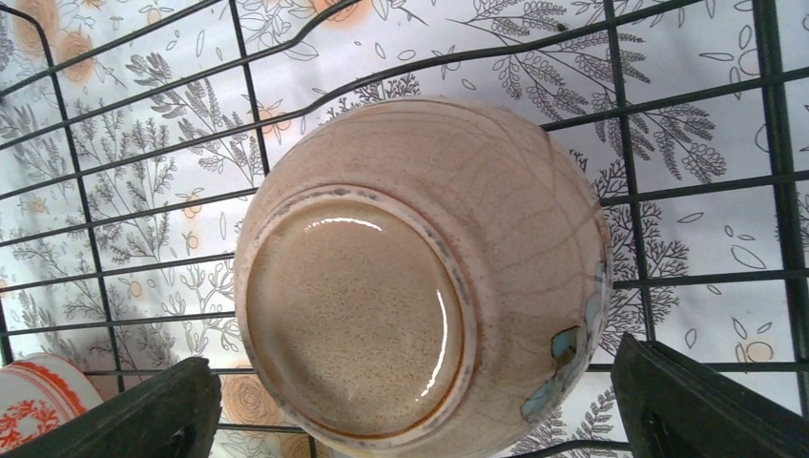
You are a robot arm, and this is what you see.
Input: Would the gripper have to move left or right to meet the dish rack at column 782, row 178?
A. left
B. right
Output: B.
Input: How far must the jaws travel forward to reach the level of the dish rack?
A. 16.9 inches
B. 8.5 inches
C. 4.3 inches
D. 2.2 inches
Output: D.
